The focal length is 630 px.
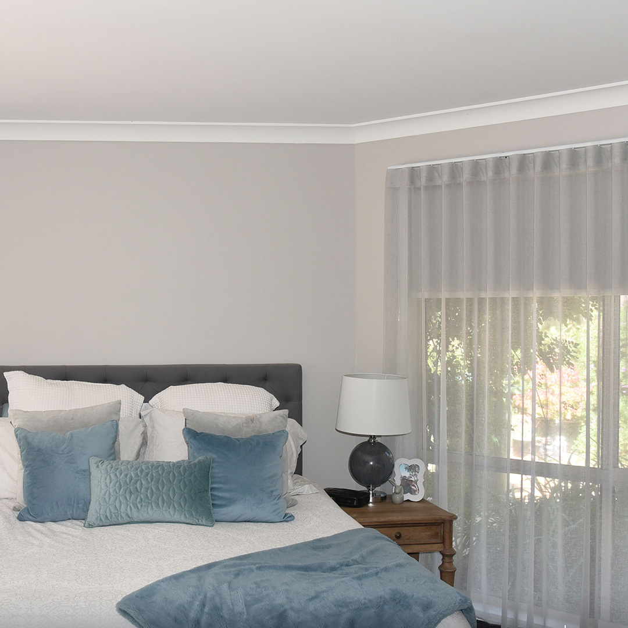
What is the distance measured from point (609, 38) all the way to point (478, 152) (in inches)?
40.3

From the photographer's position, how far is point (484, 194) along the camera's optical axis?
11.5 feet

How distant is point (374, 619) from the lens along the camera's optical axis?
1.89m

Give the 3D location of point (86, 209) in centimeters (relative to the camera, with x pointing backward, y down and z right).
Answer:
(-377, -63, -136)

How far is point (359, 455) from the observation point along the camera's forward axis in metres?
3.33

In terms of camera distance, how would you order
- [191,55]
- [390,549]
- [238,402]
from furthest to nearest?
[238,402], [191,55], [390,549]

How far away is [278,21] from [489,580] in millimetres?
2902

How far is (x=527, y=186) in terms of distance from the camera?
3.38 meters

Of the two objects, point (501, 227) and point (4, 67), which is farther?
point (501, 227)

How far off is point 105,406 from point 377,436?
1.38m

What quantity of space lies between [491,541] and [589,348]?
3.74 ft

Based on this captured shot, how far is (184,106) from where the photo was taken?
345 cm

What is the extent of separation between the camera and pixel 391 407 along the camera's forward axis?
3266 mm

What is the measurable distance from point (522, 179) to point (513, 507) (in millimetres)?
1740

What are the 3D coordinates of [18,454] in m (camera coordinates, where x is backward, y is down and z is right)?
(-2.86, 0.64, -1.34)

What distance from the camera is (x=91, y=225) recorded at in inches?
148

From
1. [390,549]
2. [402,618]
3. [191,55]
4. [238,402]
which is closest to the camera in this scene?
[402,618]

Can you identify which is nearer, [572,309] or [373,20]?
[373,20]

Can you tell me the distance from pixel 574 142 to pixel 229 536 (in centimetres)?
257

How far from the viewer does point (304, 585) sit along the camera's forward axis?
6.44 feet

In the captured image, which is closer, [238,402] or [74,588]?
[74,588]

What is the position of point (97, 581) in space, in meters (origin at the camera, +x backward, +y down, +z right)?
(-2.03, 0.86, -0.70)

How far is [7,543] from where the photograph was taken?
2.35m
